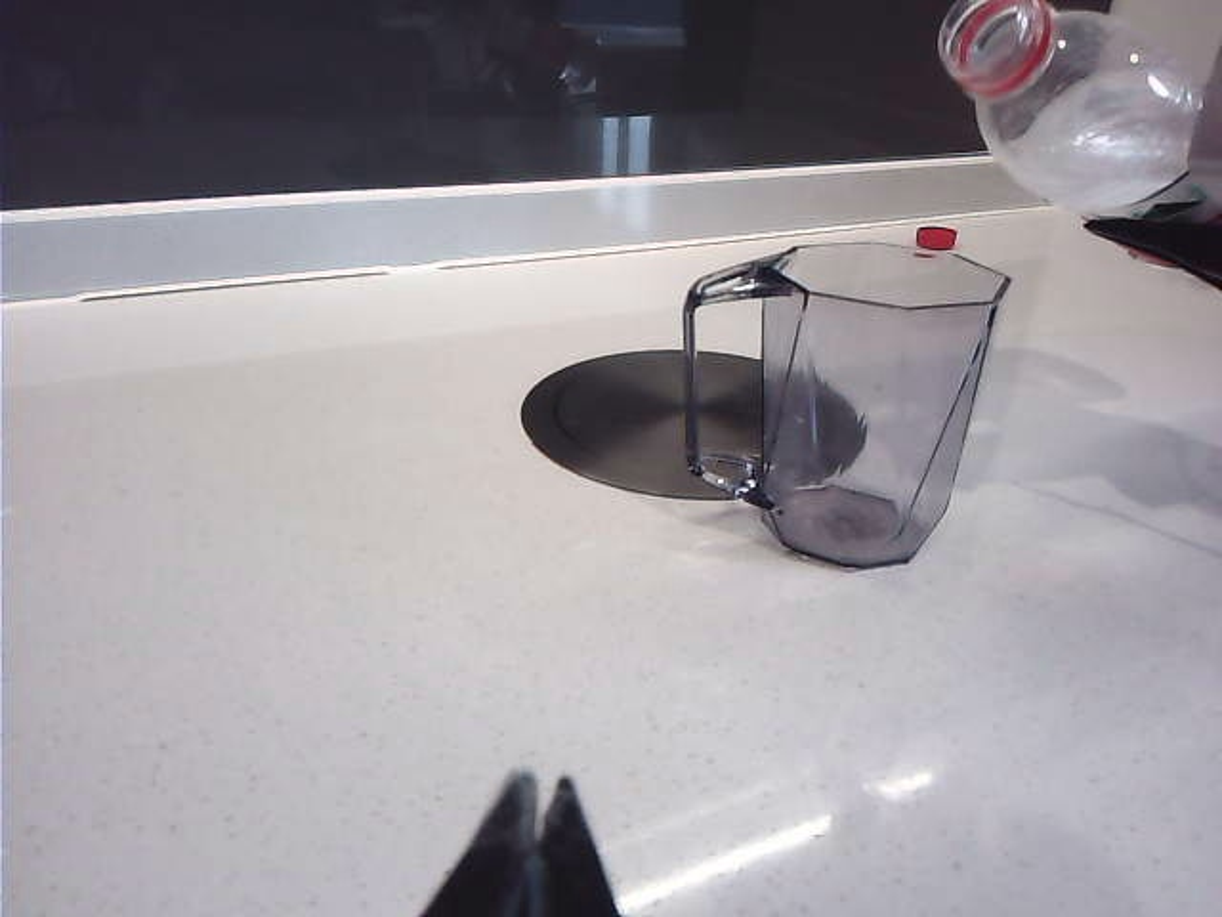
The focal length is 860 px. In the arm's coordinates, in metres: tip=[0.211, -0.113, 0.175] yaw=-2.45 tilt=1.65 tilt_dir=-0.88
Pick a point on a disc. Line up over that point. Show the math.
Disc: at (615, 415)
Where the gripper would land: below the picture
Error right in the picture: about 0.001 m
Error up in the picture: about 0.330 m
Picture right, in the arm's axes = (cos(yaw), sin(yaw)) = (cos(-2.45), sin(-2.45)) = (-0.770, -0.638)
Picture up, in the arm's axes = (-sin(yaw), cos(yaw)) = (0.638, -0.770)
Move = error right * picture right + error up * picture up = 0.001 * (-0.770, -0.638) + 0.330 * (0.638, -0.770) = (0.210, -0.255) m
Goal = tip + move = (0.211, -0.113) + (0.210, -0.255) = (0.421, -0.368) m
Distance to move = sqrt(0.210^2 + (-0.255)^2) = 0.330 m
Lined up before the move (within 0.02 m)? 0.330 >= 0.02, so no
